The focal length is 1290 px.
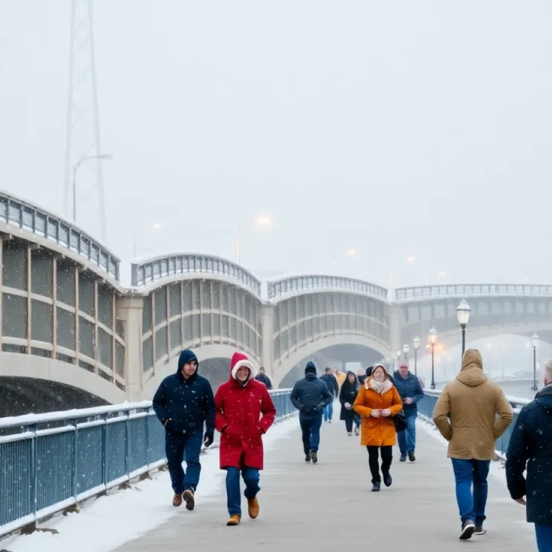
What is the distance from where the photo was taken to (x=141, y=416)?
1730 centimetres

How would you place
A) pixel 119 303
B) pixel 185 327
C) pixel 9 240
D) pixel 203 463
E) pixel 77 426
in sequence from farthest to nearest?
1. pixel 185 327
2. pixel 119 303
3. pixel 9 240
4. pixel 203 463
5. pixel 77 426

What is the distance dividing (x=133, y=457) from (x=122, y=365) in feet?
97.5

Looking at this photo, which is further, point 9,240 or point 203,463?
point 9,240

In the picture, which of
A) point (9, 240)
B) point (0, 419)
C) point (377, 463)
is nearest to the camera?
point (0, 419)

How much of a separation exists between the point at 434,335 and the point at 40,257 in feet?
68.5

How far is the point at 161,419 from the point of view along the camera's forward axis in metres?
13.5

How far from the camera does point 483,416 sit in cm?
1124

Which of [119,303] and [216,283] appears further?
[216,283]

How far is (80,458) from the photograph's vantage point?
531 inches

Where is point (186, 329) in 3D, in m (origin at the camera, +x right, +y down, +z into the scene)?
(-3.85, 2.32, 55.34)

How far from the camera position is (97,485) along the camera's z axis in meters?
14.3

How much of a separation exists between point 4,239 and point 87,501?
1913cm

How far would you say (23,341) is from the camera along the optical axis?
3442 cm

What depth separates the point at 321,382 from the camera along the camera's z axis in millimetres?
21414

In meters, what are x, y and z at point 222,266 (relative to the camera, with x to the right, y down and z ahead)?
(-2.52, -0.46, 60.80)

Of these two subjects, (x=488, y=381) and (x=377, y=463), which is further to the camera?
(x=377, y=463)

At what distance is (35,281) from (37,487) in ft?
81.9

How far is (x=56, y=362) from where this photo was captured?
120ft

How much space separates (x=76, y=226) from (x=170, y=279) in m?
12.7

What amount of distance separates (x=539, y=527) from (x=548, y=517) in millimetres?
93

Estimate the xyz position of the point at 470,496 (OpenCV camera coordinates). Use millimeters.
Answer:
(1668, 1891, 11049)

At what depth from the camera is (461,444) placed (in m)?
11.1
